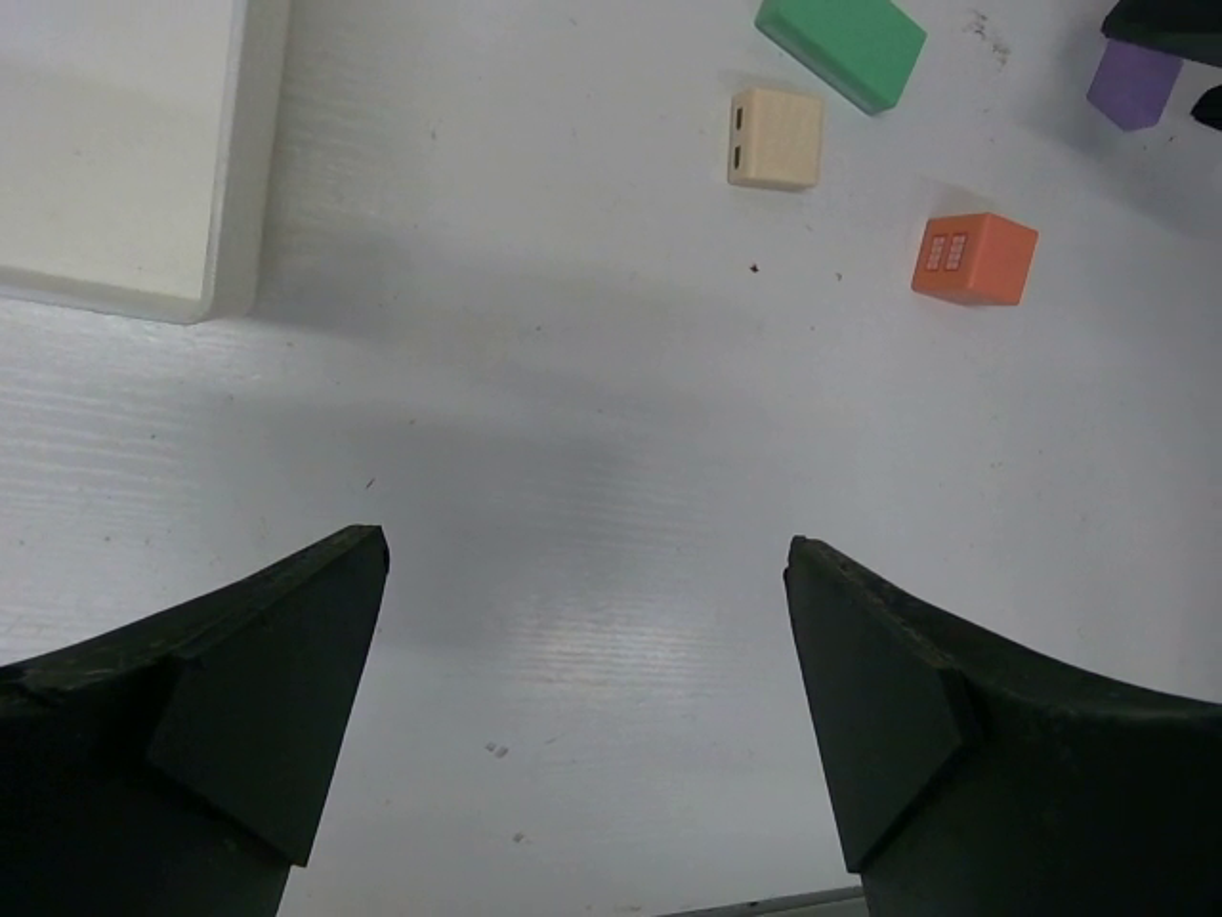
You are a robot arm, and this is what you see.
From the image, the width of the beige block at (x=776, y=138) is estimated at 0.033 meters.
The depth at the beige block at (x=776, y=138) is 0.255 meters.
Measured in 3D, the distance from the flat white box at (x=115, y=153) to the beige block at (x=776, y=138) is 0.199 meters.
